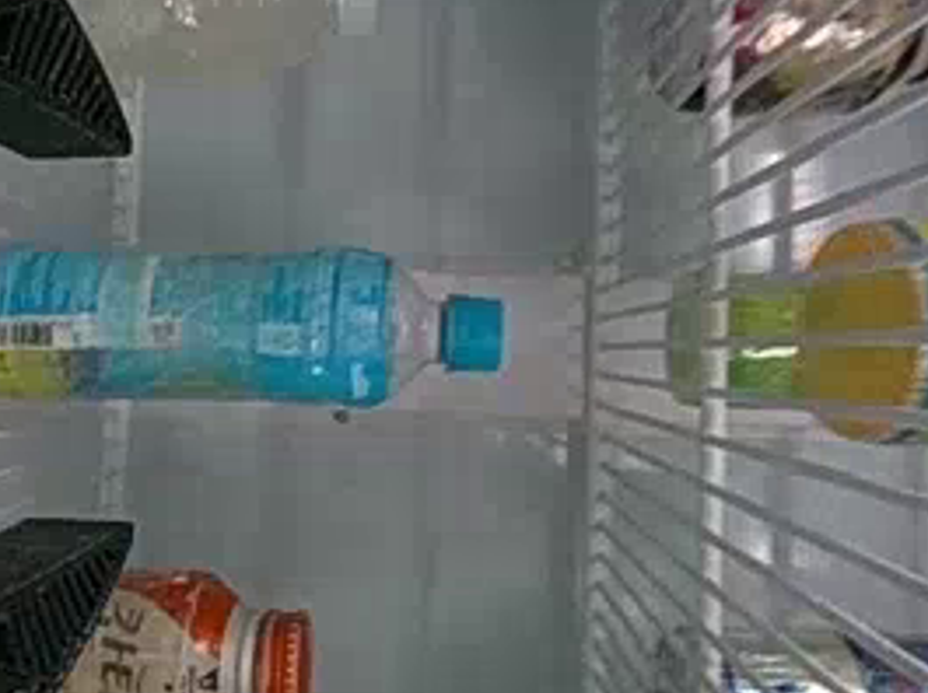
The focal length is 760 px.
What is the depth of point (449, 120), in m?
0.47
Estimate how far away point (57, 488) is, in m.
0.41
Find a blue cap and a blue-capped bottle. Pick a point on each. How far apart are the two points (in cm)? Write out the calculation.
Blue cap: pixel (471, 313), depth ≈ 29.6 cm
Blue-capped bottle: pixel (295, 327), depth ≈ 27.8 cm
Difference across the image ≈ 6.6 cm
Depth difference = 29.6 − 27.8 = 1.8 cm
Total distance = √(difference across the image² + depth difference²) = √(6.6² + 1.8²) = 6.8 cm
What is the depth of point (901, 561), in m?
0.46
